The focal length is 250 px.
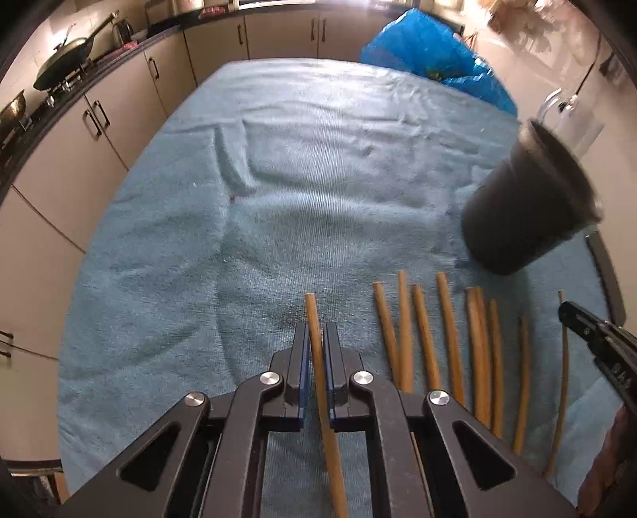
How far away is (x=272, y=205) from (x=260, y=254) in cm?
4.0

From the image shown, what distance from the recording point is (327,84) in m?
0.262

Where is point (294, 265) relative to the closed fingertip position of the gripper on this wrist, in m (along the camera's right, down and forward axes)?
(-0.014, -0.036, 0.022)

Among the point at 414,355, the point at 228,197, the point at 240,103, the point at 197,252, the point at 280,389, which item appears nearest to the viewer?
the point at 280,389

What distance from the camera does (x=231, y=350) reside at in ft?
0.422

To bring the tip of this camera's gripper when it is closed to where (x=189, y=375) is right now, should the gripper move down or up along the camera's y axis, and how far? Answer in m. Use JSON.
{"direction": "down", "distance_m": 0.029}

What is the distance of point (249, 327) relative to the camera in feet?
0.442

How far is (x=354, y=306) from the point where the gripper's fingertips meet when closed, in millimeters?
28

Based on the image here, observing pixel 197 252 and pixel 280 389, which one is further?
pixel 197 252

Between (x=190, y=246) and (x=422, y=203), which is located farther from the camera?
(x=422, y=203)

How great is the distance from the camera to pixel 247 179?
0.593 feet

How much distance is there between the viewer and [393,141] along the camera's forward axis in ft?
0.695

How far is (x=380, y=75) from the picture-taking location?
288mm

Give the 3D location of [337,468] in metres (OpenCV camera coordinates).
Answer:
(0.011, 0.112, 0.101)

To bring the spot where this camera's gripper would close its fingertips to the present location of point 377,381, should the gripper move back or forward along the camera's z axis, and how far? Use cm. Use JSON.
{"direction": "back", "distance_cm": 5.4}

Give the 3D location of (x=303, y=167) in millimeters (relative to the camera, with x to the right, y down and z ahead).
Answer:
(-11, -81, 188)

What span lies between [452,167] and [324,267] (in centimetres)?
17.2

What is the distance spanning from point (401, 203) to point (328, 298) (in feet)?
0.314

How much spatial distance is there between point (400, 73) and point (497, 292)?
380 mm

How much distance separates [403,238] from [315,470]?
0.160 meters

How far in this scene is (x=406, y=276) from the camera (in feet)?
0.502

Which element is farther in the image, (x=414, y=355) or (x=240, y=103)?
(x=240, y=103)

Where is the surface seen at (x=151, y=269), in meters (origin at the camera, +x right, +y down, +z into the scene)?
(-0.117, 0.002, 0.145)

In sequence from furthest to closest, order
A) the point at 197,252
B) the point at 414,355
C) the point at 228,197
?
1. the point at 228,197
2. the point at 197,252
3. the point at 414,355

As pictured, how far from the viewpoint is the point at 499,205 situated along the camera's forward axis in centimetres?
12.6

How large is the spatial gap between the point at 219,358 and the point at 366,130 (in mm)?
236

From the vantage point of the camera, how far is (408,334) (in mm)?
134
